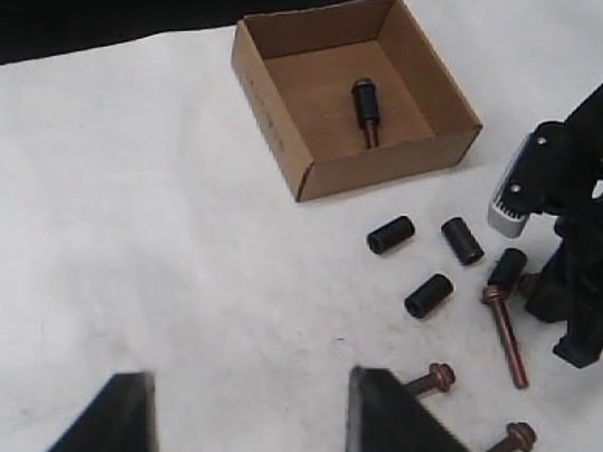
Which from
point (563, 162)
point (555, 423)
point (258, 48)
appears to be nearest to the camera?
point (563, 162)

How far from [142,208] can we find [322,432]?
20.6 centimetres

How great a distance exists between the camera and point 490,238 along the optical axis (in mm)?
612

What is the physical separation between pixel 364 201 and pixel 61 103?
0.254 meters

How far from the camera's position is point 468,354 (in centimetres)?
55.4

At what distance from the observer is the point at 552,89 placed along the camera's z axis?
2.348 feet

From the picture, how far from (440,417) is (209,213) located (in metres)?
0.217

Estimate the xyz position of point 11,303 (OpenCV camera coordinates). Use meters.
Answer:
(-0.194, 0.052, 0.505)

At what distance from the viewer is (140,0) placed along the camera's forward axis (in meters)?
0.682

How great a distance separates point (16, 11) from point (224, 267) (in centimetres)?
30.2

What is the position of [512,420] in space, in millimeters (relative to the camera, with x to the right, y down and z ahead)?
(141, 131, 534)

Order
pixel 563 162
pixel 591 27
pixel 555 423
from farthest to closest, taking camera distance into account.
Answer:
pixel 591 27
pixel 555 423
pixel 563 162

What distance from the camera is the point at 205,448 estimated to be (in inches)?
18.95

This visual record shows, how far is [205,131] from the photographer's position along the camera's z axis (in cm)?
61.4

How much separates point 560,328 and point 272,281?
21.3cm

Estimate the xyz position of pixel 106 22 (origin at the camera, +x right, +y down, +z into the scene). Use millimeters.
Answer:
(-170, -178, 659)

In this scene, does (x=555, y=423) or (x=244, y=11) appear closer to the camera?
(x=555, y=423)

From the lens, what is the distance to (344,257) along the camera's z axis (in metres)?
0.576

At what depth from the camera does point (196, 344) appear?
20.34 inches

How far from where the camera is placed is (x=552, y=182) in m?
0.418

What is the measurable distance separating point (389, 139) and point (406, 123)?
2.5cm

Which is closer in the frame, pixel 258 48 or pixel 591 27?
pixel 258 48

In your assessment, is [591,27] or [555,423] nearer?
[555,423]
